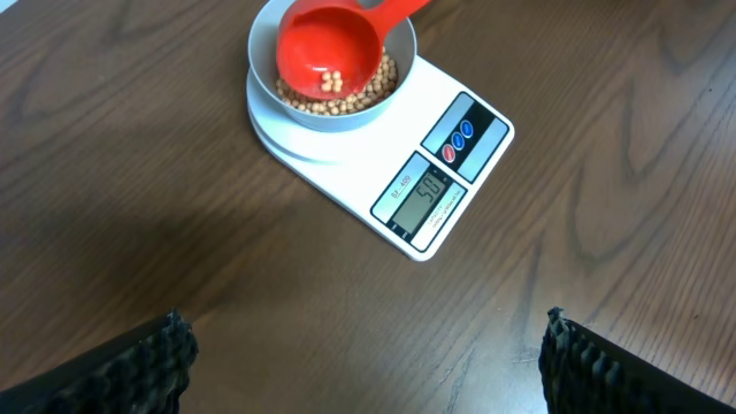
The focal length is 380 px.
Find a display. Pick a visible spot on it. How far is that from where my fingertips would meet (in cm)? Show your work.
Where the fingertips would meet: pixel (366, 339), depth ≈ 9.5 cm
Display: pixel (422, 199), depth ≈ 30.7 cm
Ahead = object depth - fingertip depth = 30.7 - 9.5 = 21.2 cm
Right of the fingertips ≈ 4.4 cm
Down from the fingertips ≈ -4.0 cm
Total distance = sqrt(ahead^2 + right^2 + down^2) = sqrt(21.2^2 + 4.4^2 + (-4.0)^2) = 22.0 cm
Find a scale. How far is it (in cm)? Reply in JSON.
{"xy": [403, 168], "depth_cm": 30.9}
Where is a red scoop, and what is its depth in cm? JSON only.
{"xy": [334, 32], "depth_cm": 22.6}
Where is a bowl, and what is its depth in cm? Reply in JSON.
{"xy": [265, 30], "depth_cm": 27.5}
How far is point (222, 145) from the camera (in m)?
0.33
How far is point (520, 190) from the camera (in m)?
0.33
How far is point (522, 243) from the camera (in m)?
0.32
